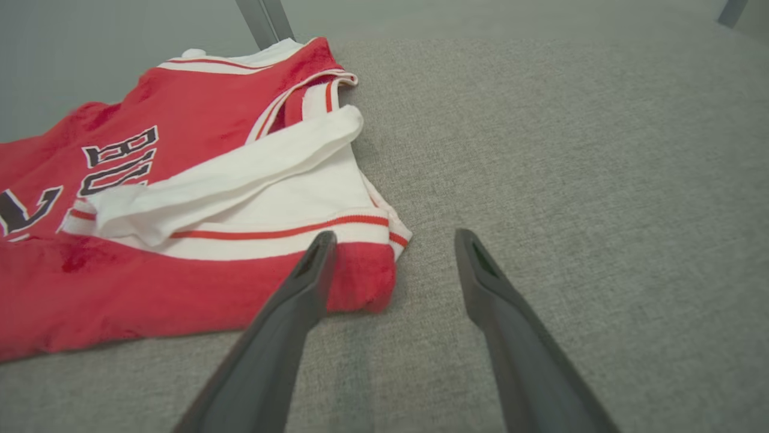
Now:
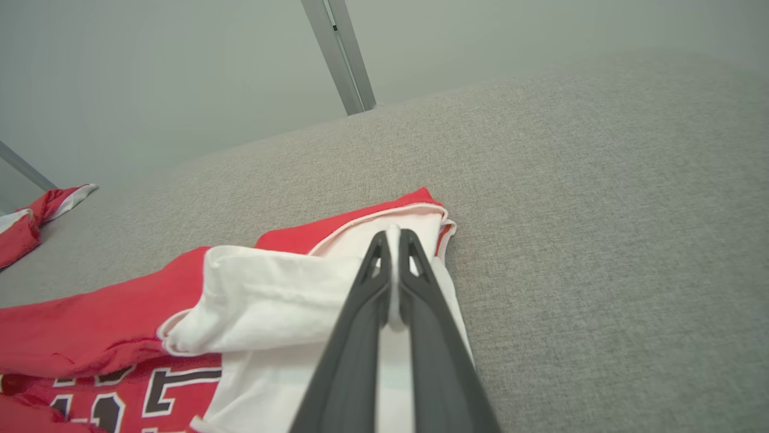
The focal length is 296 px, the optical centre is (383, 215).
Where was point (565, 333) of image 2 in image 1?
[523, 243]
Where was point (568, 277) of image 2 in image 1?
[520, 187]
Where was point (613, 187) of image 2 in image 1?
[556, 98]
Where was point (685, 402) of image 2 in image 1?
[651, 295]
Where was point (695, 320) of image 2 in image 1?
[649, 214]
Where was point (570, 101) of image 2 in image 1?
[505, 23]
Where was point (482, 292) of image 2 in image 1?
[430, 213]
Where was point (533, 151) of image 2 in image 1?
[473, 70]
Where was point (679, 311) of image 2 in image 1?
[633, 207]
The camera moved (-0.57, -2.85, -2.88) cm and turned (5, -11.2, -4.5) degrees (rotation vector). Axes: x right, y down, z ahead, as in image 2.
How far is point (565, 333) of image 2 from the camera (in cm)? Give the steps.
Same point in image 1: (523, 243)
Lens distortion: small
With the camera's turn undone = (523, 243) rotated by (-5, 11.2, 4.5) degrees = (601, 290)
Disparity in y = 290 - 333 = -43 px
Pixels from centre = 290 - 215 = 75 px
Depth = (focal length * move down - pixels from centre * move ahead) / disparity = (296 * (-2.85) - 75 * (-2.88)) / (-43) = (-843.6 - (-216)) / (-43) = -627.6 / (-43) = 14.6 cm
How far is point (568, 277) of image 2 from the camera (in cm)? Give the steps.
Same point in image 1: (520, 187)
Lens distortion: small
With the camera's turn undone = (520, 187) rotated by (-5, 11.2, 4.5) degrees = (599, 226)
Disparity in y = 226 - 277 = -51 px
Pixels from centre = 226 - 215 = 11 px
Depth = (focal length * move down - pixels from centre * move ahead) / disparity = (296 * (-2.85) - 11 * (-2.88)) / (-51) = (-843.6 - (-31.68)) / (-51) = -811.92 / (-51) = 15.9 cm
